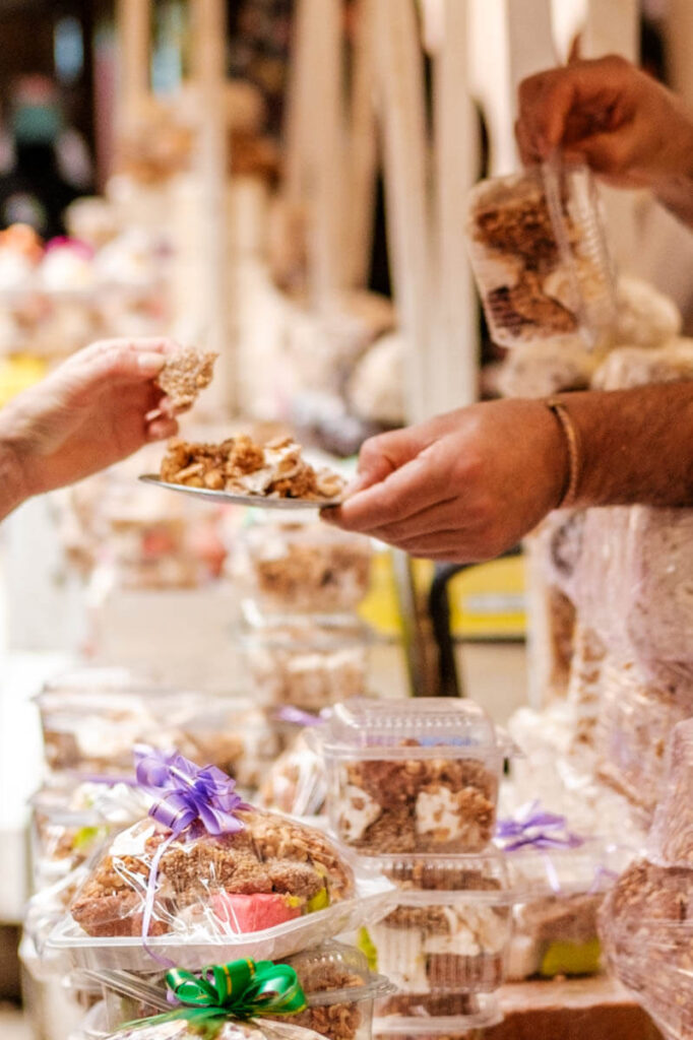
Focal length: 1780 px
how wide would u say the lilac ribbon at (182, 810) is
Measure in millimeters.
Maybe 64mm.
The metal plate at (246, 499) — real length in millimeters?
Maybe 129mm.
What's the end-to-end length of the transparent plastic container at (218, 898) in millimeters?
Roughly 191mm at its longest.
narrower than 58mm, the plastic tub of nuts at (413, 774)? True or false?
false
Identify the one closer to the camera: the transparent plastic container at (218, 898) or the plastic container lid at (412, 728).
The transparent plastic container is nearer the lens.
